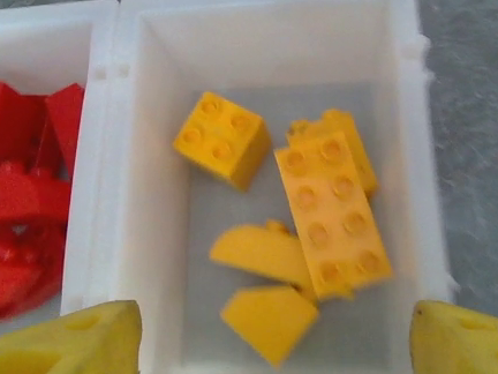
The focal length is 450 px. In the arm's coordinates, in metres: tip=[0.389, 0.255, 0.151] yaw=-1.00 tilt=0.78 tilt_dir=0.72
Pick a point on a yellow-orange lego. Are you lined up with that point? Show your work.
Yellow-orange lego: pixel (344, 249)
Going straight down, the gripper lands at: (313, 311)
Gap right in the picture ≈ 0.014 m
Gap up in the picture ≈ 0.024 m
Picture right, in the arm's axes = (cos(yaw), sin(yaw)) = (cos(-1.00), sin(-1.00)) = (0.540, -0.841)
Picture up, in the arm's axes = (-sin(yaw), cos(yaw)) = (0.841, 0.540)
Move = gap right × picture right + gap up × picture up = 0.014 × (0.540, -0.841) + 0.024 × (0.841, 0.540) = (0.028, 0.001) m
Goal = tip + move = (0.389, 0.255) + (0.028, 0.001) = (0.417, 0.256) m
Length of the move = √(0.028² + 0.001²) = 0.028 m
Lined up (within 0.02 m)? 0.028 ≥ 0.02, so no
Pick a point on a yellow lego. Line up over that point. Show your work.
Yellow lego: pixel (226, 139)
Going straight down, the gripper lands at: (313, 311)
Gap right in the picture ≈ -0.036 m
Gap up in the picture ≈ 0.074 m
Picture right, in the arm's axes = (cos(yaw), sin(yaw)) = (cos(-1.00), sin(-1.00)) = (0.540, -0.841)
Picture up, in the arm's axes = (-sin(yaw), cos(yaw)) = (0.841, 0.540)
Move = gap right × picture right + gap up × picture up = -0.036 × (0.540, -0.841) + 0.074 × (0.841, 0.540) = (0.043, 0.070) m
Goal = tip + move = (0.389, 0.255) + (0.043, 0.070) = (0.432, 0.325) m
Length of the move = √(0.043² + 0.070²) = 0.082 m
Lined up to begin with (within 0.02 m)? 0.082 ≥ 0.02, so no
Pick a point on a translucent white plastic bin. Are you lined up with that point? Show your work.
Translucent white plastic bin: pixel (292, 50)
Going straight down, the gripper lands at: (313, 311)
Gap right in the picture ≈ -0.005 m
Gap up in the picture ≈ 0.118 m
Picture right, in the arm's axes = (cos(yaw), sin(yaw)) = (cos(-1.00), sin(-1.00)) = (0.540, -0.841)
Picture up, in the arm's axes = (-sin(yaw), cos(yaw)) = (0.841, 0.540)
Move = gap right × picture right + gap up × picture up = -0.005 × (0.540, -0.841) + 0.118 × (0.841, 0.540) = (0.097, 0.068) m
Goal = tip + move = (0.389, 0.255) + (0.097, 0.068) = (0.486, 0.323) m
Length of the move = √(0.097² + 0.068²) = 0.118 m
Lined up (within 0.02 m)? 0.118 ≥ 0.02, so no
